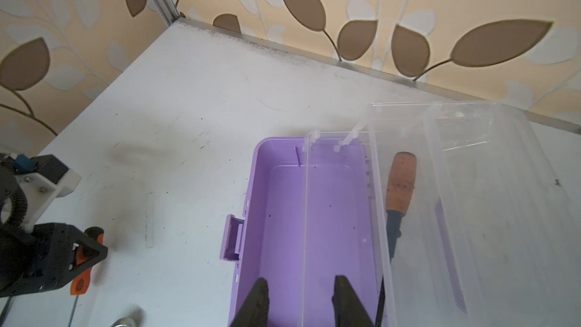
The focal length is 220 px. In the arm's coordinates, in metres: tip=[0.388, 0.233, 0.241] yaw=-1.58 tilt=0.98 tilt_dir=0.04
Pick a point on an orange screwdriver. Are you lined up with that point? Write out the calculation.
Orange screwdriver: at (80, 284)
Going straight down, the gripper lands at: (311, 293)
Offset right in the image ≈ -0.315 m
Offset up in the image ≈ 0.012 m
Image right, in the arm's axes = (cos(yaw), sin(yaw)) = (cos(-1.58), sin(-1.58)) = (-0.009, -1.000)
Image up, in the arm's axes = (-sin(yaw), cos(yaw)) = (1.000, -0.009)
Move = offset right × image right + offset up × image up = -0.315 × (-0.009, -1.000) + 0.012 × (1.000, -0.009) = (0.015, 0.315) m
Goal = tip + move = (0.388, 0.233) + (0.015, 0.315) = (0.403, 0.548) m
Distance to move = √(0.015² + 0.315²) = 0.315 m
Lined up (within 0.02 m)? 0.315 ≥ 0.02, so no
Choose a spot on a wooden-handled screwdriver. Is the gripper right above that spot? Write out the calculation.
Wooden-handled screwdriver: at (400, 186)
Going straight down, the gripper lands at: (311, 293)
Offset right in the image ≈ 0.099 m
Offset up in the image ≈ 0.091 m
Image right, in the arm's axes = (cos(yaw), sin(yaw)) = (cos(-1.58), sin(-1.58)) = (-0.009, -1.000)
Image up, in the arm's axes = (-sin(yaw), cos(yaw)) = (1.000, -0.009)
Move = offset right × image right + offset up × image up = 0.099 × (-0.009, -1.000) + 0.091 × (1.000, -0.009) = (0.090, -0.100) m
Goal = tip + move = (0.388, 0.233) + (0.090, -0.100) = (0.478, 0.133) m
Distance to move = √(0.090² + (-0.100)²) = 0.135 m
Lined up (within 0.02 m)? 0.135 ≥ 0.02, so no
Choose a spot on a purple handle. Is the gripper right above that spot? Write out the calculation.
Purple handle: at (231, 239)
Going straight down, the gripper lands at: (311, 293)
Offset right in the image ≈ -0.091 m
Offset up in the image ≈ 0.052 m
Image right, in the arm's axes = (cos(yaw), sin(yaw)) = (cos(-1.58), sin(-1.58)) = (-0.009, -1.000)
Image up, in the arm's axes = (-sin(yaw), cos(yaw)) = (1.000, -0.009)
Move = offset right × image right + offset up × image up = -0.091 × (-0.009, -1.000) + 0.052 × (1.000, -0.009) = (0.053, 0.091) m
Goal = tip + move = (0.388, 0.233) + (0.053, 0.091) = (0.441, 0.324) m
Distance to move = √(0.053² + 0.091²) = 0.105 m
Lined up (within 0.02 m)? 0.105 ≥ 0.02, so no
